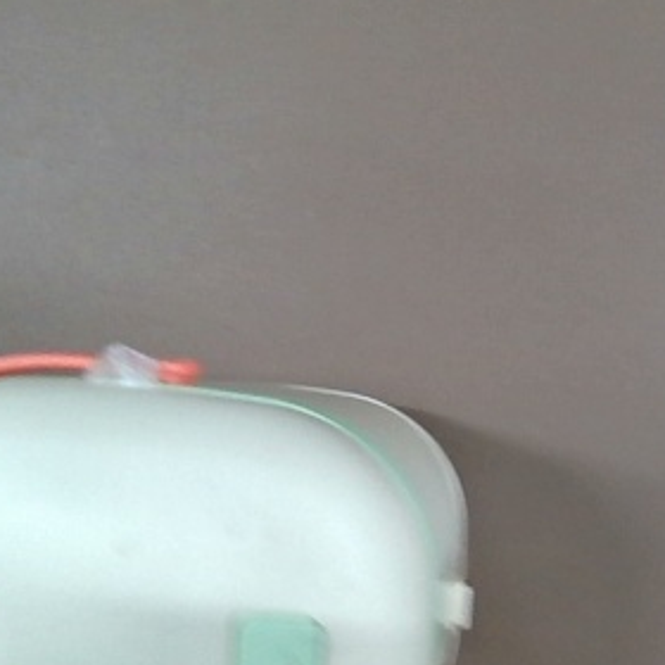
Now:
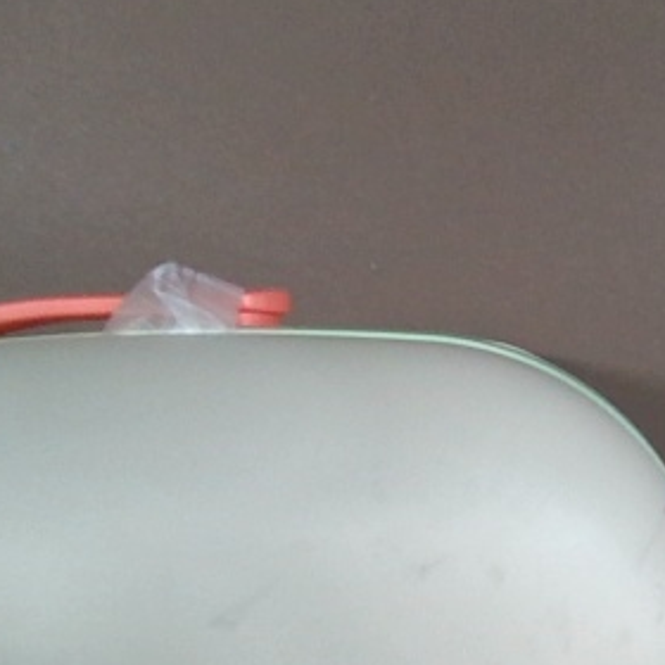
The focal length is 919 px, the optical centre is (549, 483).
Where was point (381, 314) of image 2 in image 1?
[301, 369]
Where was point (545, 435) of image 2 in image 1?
[315, 465]
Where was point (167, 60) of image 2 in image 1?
[166, 176]
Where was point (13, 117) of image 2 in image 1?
[54, 206]
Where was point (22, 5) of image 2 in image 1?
[70, 130]
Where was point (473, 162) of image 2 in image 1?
[377, 267]
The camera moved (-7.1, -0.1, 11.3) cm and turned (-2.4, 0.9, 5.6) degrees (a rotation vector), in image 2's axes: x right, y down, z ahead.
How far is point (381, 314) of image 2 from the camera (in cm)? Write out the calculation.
In image 1: (301, 369)
Lens distortion: small
With the camera's turn undone = (301, 369) rotated by (2.4, -0.9, -5.6) degrees = (272, 355)
Parallax in x = 272 - 381 = -109 px
Pixels from centre = 272 - 549 = -277 px
Depth = (focal length × move right - pixels from centre × move ahead) / parallax = (919 × (-7.1) - (-277) × 11.3) / (-109) = (-6524.9 - (-3130.1)) / (-109) = -3394.8 / (-109) = 31.1 cm
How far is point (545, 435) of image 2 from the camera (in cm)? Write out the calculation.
In image 1: (315, 465)
Lens distortion: small
With the camera's turn undone = (315, 465) rotated by (2.4, -0.9, -5.6) degrees = (297, 450)
Parallax in x = 297 - 545 = -248 px
Pixels from centre = 297 - 549 = -252 px
Depth = (focal length × move right - pixels from centre × move ahead) / parallax = (919 × (-7.1) - (-252) × 11.3) / (-248) = (-6524.9 - (-2847.6)) / (-248) = -3677.3 / (-248) = 14.8 cm
